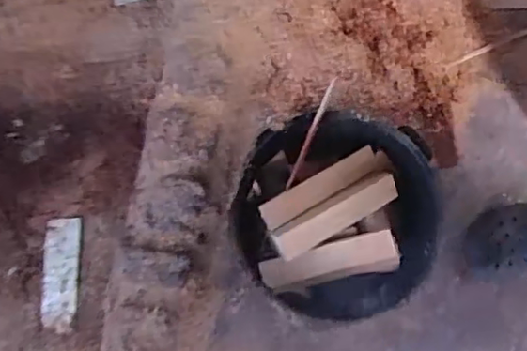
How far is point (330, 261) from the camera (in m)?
0.756
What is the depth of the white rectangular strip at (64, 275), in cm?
117.2
